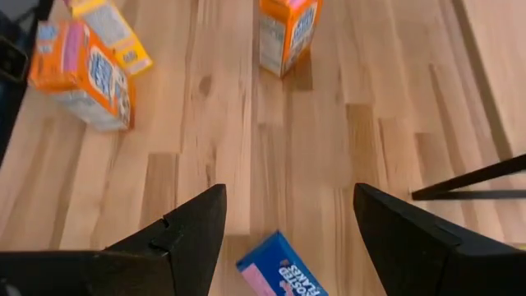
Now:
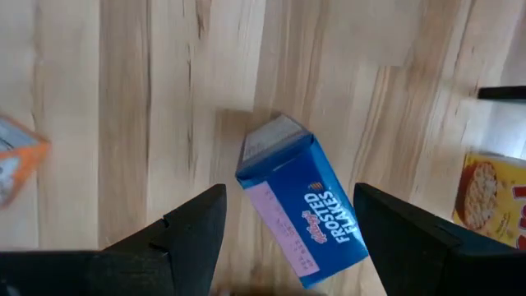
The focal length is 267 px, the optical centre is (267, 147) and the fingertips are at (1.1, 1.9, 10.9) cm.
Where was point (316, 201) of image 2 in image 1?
[287, 273]
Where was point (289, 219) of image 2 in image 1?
[272, 289]
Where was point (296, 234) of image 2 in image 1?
out of view
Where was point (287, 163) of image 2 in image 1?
[264, 249]
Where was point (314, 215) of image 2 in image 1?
[288, 284]
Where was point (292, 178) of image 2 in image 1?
[268, 258]
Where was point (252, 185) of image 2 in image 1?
[245, 267]
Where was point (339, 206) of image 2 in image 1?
[303, 275]
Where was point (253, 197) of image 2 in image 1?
[247, 277]
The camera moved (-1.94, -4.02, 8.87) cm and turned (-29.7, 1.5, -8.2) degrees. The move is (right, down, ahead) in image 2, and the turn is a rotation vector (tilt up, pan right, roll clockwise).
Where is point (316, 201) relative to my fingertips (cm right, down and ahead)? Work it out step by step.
Same point in image 1: (287, 273)
Lens distortion: small
Corrected for the turn = (287, 273) rotated by (29.7, -1.5, 8.2) degrees = (271, 128)
Parallax in y = 128 - 201 = -73 px
Pixels from centre = 128 - 147 = -19 px
Depth = (focal length · move down - pixels from centre · move ahead) / parallax = (267 · (-4.02) - (-19) · 8.87) / (-73) = (-1073.34 - (-168.53)) / (-73) = -904.81 / (-73) = 12.4 cm
Right of the camera = (x - centre x) · depth / focal length = (316 - 267) · 12.4 / 267 = 2.3 cm
Down from the camera = (y - centre y) · depth / focal length = (201 - 147) · 12.4 / 267 = 2.5 cm
From the fingertips = (right, down, depth) - fingertips = (2.3, 2.5, 12.4) - (1.1, 1.9, 10.9) = (1.2, 0.6, 1.5) cm
Between the fingers? maybe
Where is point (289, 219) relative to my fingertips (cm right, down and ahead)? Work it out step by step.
Same point in image 1: (272, 289)
Lens distortion: small
Corrected for the turn = (272, 289) rotated by (29.7, -1.5, 8.2) degrees = (256, 138)
Parallax in y = 138 - 219 = -81 px
Pixels from centre = 138 - 147 = -9 px
Depth = (focal length · move down - pixels from centre · move ahead) / parallax = (267 · (-4.02) - (-9) · 8.87) / (-81) = (-1073.34 - (-79.83)) / (-81) = -993.51 / (-81) = 12.3 cm
Right of the camera = (x - centre x) · depth / focal length = (289 - 267) · 12.3 / 267 = 1.0 cm
Down from the camera = (y - centre y) · depth / focal length = (219 - 147) · 12.3 / 267 = 3.3 cm
From the fingertips = (right, down, depth) - fingertips = (1.0, 3.3, 12.3) - (1.1, 1.9, 10.9) = (-0.1, 1.4, 1.4) cm
Between the fingers? no
